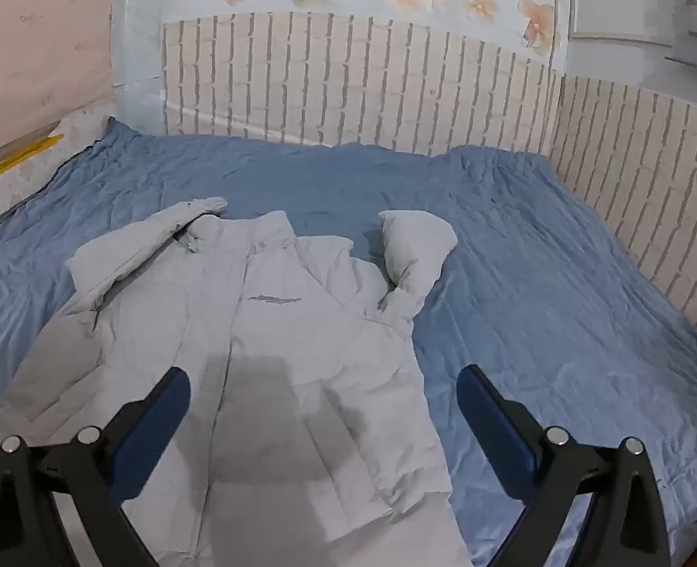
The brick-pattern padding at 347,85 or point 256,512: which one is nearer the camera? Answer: Closer: point 256,512
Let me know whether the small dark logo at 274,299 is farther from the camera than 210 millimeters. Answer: Yes
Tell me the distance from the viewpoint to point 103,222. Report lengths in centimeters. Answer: Estimated at 60.4 centimeters.
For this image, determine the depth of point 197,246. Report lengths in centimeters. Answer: Maybe 49.6 centimeters.
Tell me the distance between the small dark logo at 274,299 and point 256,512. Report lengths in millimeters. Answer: About 269 millimeters apart.
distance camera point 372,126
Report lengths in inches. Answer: 49.6 inches, roughly.
